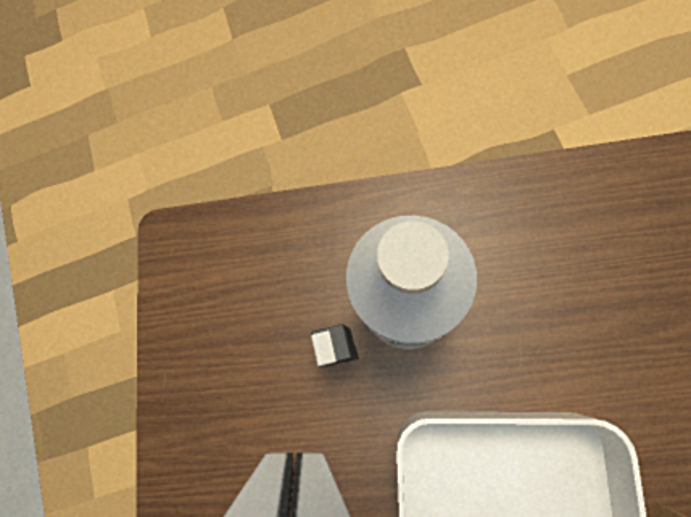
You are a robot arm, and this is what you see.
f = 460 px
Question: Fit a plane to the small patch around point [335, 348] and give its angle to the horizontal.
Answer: around 0°

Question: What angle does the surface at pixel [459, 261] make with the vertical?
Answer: around 32°

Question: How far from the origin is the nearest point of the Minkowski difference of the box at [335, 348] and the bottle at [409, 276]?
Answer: around 0.5in

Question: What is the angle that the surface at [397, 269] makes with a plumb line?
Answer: around 89°

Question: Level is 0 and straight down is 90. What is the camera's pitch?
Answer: around 76°

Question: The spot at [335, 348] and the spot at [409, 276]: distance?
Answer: around 4.9in

